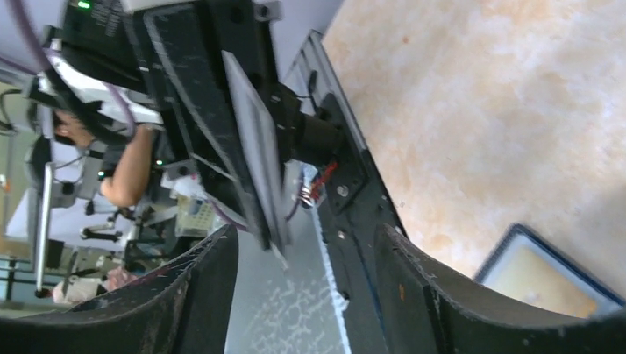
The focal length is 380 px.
closest to cam between the surface at (364, 160) and the surface at (570, 24)?
A) the surface at (364, 160)
B) the surface at (570, 24)
B
What's the camera depth reading for the surface at (419, 213)?
A) 58.3 centimetres
B) 36.0 centimetres
B
Give the depth of the surface at (268, 193) relative to the camera.
A) 16.9 centimetres
B) 10.4 centimetres
A
What distance is there between the surface at (491, 286) and the surface at (364, 160)?
A) 47.7 centimetres
B) 22.4 centimetres
C) 101.4 centimetres
B
distance from camera to the surface at (268, 204)?
A) 16.9 centimetres
B) 34.2 centimetres
A
